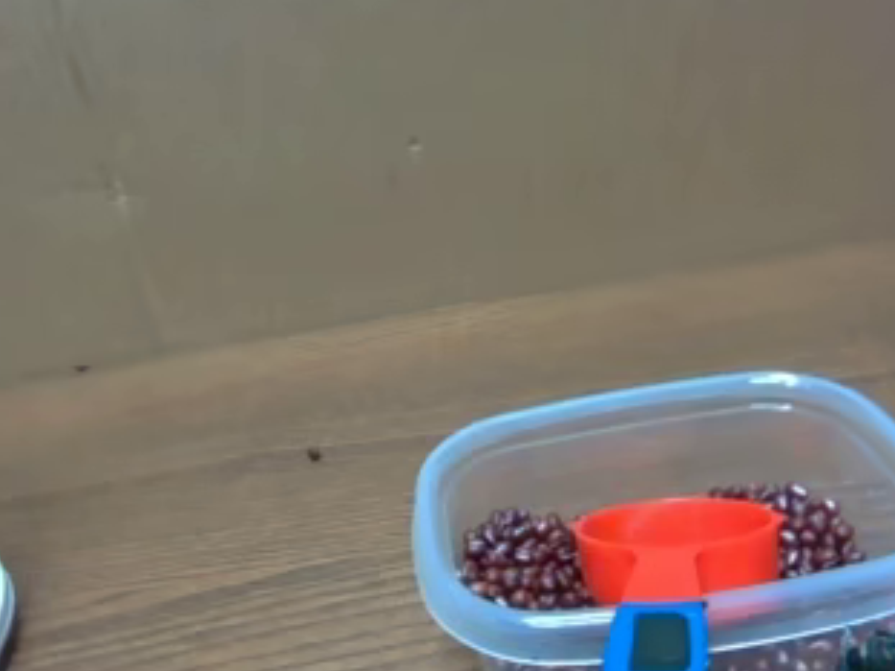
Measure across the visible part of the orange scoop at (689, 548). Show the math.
Physical size ≈ 5.9 cm
Edge pixels: (583, 554), (779, 544)
Apparent size = √((779 − 583)² + (554 − 544)²) = 196 px
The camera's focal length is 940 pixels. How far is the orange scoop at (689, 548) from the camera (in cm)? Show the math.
Distance from the camera = focal length × physical size ÷ apparent size = 940 × 5.9 ÷ 196 = 28.3 cm
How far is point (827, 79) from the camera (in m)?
0.566
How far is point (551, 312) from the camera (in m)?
0.600
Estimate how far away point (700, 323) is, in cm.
54.8
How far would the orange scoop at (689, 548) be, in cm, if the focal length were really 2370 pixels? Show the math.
Distance from the camera = focal length × physical size ÷ apparent size = 2370 × 5.9 ÷ 196 = 71.3 cm
